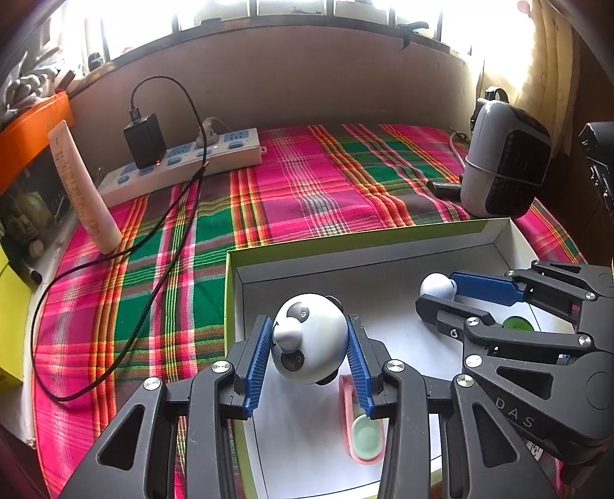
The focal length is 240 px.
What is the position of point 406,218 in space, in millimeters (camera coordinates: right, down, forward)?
(92, -40, 204)

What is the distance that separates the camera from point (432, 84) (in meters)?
0.37

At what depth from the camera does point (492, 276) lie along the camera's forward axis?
4.56 inches

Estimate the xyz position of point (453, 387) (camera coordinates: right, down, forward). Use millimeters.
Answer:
(51, 44, 62)

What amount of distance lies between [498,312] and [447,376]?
7.6cm

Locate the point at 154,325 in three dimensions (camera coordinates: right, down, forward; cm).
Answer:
(-10.9, 4.6, 13.9)

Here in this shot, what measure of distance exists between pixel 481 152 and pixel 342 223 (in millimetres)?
154

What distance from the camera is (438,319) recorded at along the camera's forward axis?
0.371 ft

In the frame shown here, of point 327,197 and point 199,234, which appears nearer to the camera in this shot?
point 199,234

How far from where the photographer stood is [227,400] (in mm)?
65

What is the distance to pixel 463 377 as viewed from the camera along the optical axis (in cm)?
6.3

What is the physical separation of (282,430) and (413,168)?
12.14 inches

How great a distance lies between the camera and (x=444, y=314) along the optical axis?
0.375 feet

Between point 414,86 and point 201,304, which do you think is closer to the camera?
point 201,304

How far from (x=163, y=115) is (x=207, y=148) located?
0.17 metres

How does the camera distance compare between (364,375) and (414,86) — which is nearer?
(364,375)

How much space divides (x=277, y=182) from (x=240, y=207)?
0.05 meters

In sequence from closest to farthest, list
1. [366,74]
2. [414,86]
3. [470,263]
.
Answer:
[470,263] → [366,74] → [414,86]

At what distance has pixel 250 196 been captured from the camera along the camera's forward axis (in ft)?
0.74

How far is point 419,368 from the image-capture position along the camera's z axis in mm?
121

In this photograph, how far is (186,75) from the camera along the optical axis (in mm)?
267

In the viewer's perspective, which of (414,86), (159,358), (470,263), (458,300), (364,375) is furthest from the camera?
(414,86)

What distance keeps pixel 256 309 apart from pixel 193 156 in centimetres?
21.7
